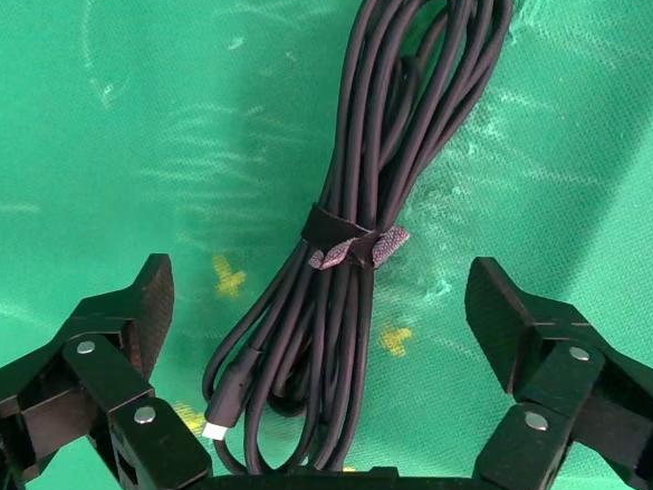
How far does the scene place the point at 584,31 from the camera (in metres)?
0.15

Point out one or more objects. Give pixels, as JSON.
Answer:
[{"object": "cable", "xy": [362, 193]}]

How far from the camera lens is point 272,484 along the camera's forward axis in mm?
70

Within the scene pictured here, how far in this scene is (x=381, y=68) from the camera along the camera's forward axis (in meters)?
0.14

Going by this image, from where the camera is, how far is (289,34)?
0.16 meters

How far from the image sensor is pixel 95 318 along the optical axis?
116 millimetres

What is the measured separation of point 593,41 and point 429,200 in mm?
69

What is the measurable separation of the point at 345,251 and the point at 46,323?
124mm

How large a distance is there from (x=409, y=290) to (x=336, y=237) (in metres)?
0.04

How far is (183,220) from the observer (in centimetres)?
17.3

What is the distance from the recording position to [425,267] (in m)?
0.17

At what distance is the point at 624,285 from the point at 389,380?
0.09 meters

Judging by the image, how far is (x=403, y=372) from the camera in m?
0.18

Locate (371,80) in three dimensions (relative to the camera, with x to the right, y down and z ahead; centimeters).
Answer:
(1.3, -4.8, 14.3)

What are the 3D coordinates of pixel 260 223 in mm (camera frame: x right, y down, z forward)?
(-24, -8, 173)
